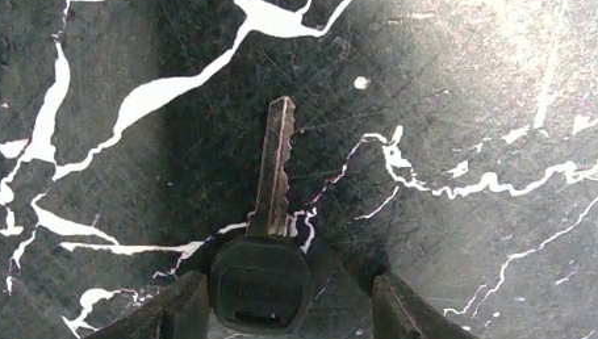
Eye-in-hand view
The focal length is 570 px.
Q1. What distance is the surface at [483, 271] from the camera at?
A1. ~5.7 in.

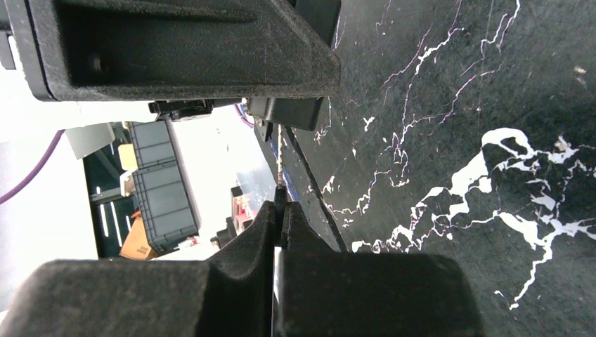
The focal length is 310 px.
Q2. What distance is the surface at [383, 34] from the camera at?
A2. ~7.0 in.

